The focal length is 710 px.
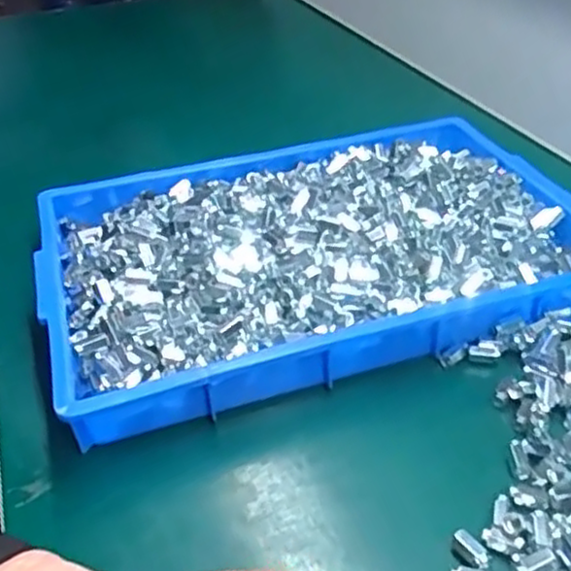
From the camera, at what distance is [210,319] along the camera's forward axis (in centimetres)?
49.7

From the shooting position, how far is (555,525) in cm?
37.8

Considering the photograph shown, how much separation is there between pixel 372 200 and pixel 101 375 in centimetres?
25.7

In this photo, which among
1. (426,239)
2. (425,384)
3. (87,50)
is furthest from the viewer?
(87,50)

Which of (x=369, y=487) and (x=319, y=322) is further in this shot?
(x=319, y=322)

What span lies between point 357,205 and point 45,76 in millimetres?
907

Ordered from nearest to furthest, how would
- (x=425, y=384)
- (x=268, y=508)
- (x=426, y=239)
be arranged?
1. (x=268, y=508)
2. (x=425, y=384)
3. (x=426, y=239)

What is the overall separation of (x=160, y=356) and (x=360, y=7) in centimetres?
87.4

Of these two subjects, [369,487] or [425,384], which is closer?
[369,487]

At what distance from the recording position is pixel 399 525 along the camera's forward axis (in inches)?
15.78

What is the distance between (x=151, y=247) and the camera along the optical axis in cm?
54.1

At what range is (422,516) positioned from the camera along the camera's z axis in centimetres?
40.4

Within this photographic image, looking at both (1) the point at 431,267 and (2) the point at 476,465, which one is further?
(1) the point at 431,267

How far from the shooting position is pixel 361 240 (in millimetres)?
544

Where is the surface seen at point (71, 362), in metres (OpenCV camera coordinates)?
(-0.141, 0.051, 0.476)

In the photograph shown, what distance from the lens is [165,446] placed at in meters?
0.46

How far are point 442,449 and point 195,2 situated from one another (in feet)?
3.75

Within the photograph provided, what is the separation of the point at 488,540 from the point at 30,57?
1173 mm

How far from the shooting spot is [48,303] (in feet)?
1.68

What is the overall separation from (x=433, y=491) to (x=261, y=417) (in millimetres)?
125

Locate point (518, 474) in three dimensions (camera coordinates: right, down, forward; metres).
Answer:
(0.137, 0.111, 0.417)

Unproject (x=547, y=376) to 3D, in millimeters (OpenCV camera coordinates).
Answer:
(175, 61, 471)

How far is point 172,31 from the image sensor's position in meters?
1.33
